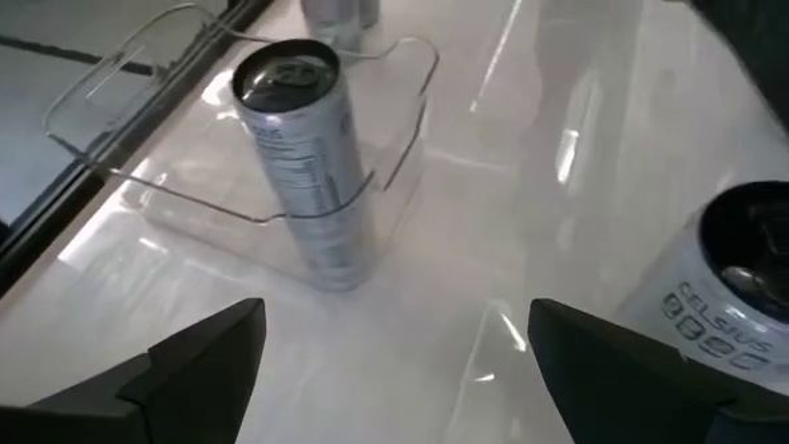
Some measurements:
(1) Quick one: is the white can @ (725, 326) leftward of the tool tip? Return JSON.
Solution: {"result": false}
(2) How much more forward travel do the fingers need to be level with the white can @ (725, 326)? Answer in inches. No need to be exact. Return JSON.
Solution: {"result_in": 1}
